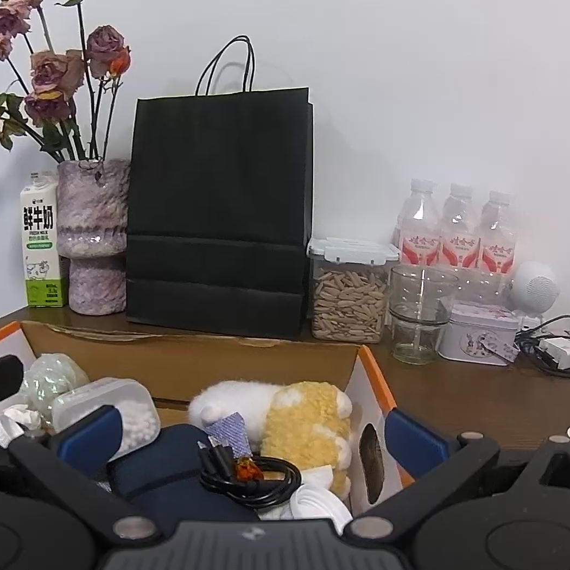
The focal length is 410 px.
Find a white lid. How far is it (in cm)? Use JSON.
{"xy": [330, 248], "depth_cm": 49.4}
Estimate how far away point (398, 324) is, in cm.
48.3
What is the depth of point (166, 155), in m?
0.519
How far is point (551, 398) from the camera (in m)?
0.369
